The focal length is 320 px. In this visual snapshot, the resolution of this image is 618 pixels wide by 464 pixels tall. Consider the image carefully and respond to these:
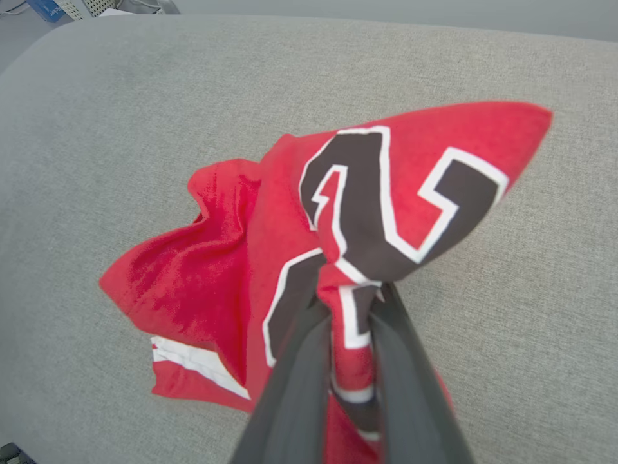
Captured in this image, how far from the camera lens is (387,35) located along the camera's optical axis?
0.318 metres

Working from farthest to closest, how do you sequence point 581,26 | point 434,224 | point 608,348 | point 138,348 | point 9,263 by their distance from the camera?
point 581,26 > point 9,263 > point 138,348 > point 608,348 > point 434,224

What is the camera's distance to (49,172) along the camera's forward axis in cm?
35.4

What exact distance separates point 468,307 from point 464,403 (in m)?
0.055

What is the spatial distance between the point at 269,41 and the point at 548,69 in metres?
0.280

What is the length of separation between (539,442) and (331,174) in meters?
0.185

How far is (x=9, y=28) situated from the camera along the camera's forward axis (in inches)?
67.27

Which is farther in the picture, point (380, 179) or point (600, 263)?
point (600, 263)

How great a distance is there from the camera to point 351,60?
12.01 inches

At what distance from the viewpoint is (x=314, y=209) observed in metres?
0.094

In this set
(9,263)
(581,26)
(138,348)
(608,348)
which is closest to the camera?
(608,348)

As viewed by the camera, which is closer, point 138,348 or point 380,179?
point 380,179

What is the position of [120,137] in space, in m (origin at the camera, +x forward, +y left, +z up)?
(0.340, 0.193, 0.097)

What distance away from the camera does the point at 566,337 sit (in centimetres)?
16.7

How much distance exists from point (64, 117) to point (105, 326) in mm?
274

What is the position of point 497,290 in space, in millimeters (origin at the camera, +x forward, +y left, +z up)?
(186, -117, -37)

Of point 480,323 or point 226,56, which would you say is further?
point 226,56

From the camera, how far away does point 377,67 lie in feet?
0.954

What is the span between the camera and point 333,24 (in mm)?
351

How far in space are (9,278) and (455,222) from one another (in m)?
0.412

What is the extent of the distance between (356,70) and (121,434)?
0.353 meters

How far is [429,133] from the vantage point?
0.235 feet

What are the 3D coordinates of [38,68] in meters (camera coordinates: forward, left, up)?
(0.476, 0.393, 0.237)
